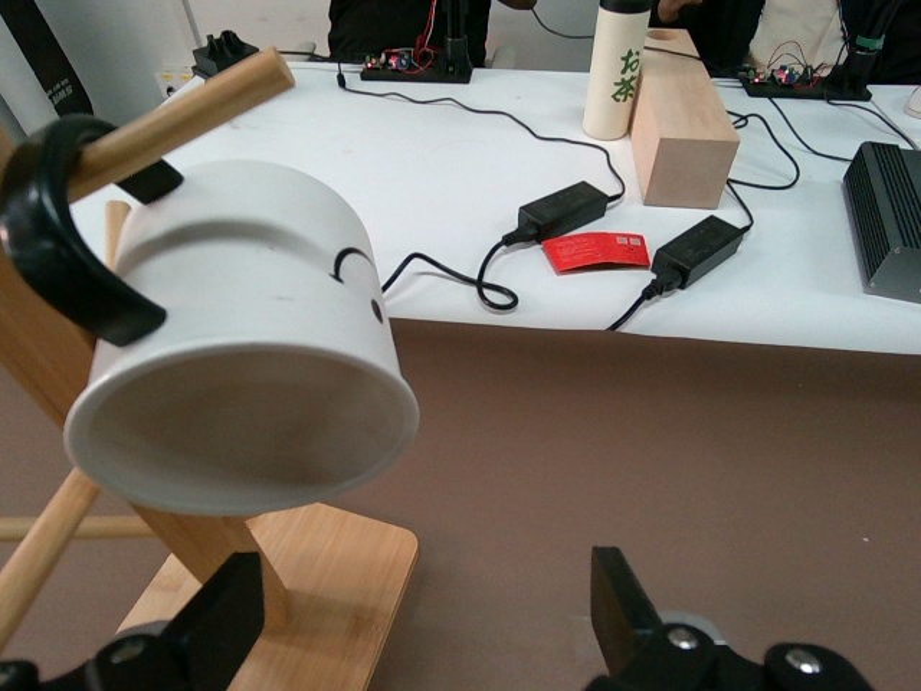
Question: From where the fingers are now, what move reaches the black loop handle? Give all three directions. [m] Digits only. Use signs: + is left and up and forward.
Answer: (0.08, 0.09, -0.03)

